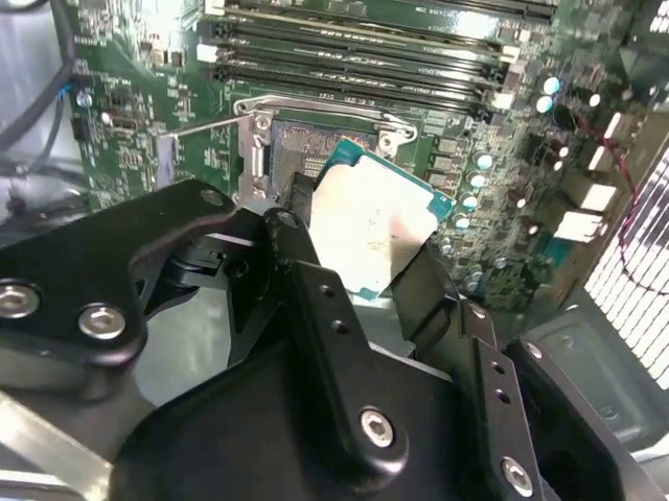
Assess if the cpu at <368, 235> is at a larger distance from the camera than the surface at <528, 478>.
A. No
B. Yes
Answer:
B
